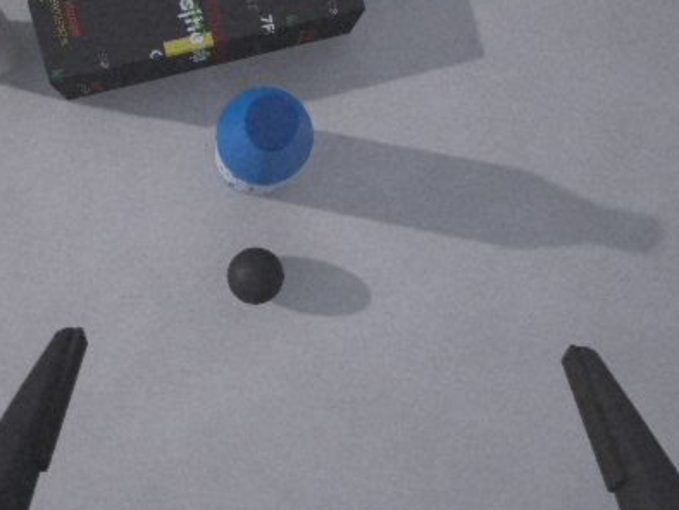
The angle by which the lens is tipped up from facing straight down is 12 degrees.
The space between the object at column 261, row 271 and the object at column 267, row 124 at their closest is 0.04 meters.
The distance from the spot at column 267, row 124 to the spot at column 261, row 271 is 0.13 meters.
